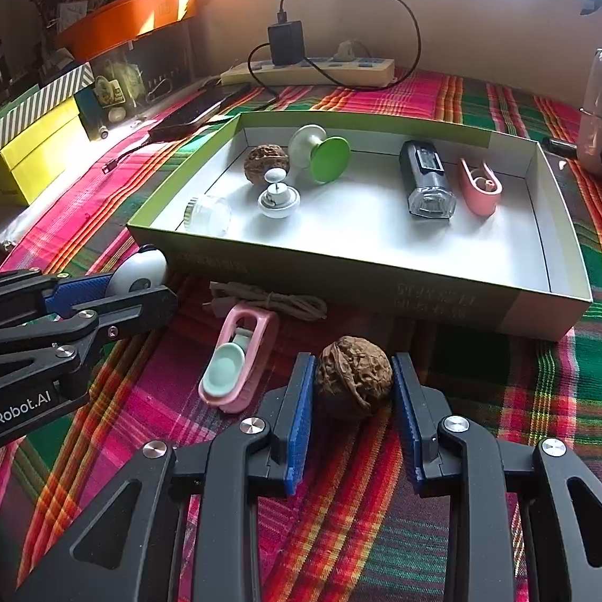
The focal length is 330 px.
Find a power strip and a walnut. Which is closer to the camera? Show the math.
Power strip: at (371, 72), depth ≈ 35.2 cm
Walnut: at (352, 371), depth ≈ 10.5 cm
Comparison: 10.5 < 35.2
Answer: walnut
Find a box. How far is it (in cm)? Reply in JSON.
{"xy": [509, 271], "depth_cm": 16.7}
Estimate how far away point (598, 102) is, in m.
0.188
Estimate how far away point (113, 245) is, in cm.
19.8
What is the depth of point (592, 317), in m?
0.144
